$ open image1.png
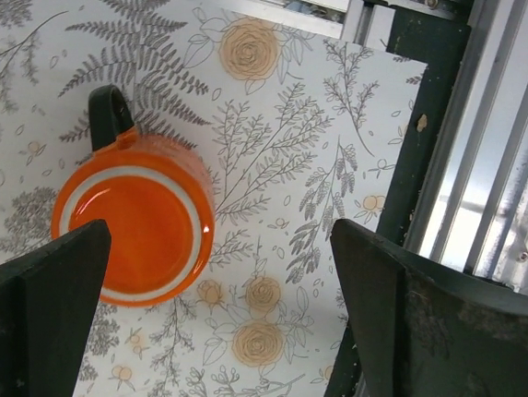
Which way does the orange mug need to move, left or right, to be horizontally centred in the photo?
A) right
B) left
A
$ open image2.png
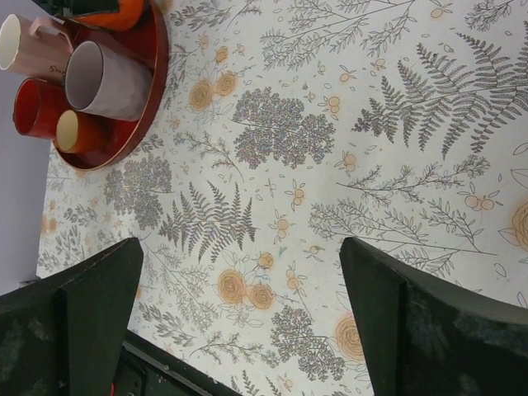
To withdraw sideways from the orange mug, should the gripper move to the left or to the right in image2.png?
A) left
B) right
B
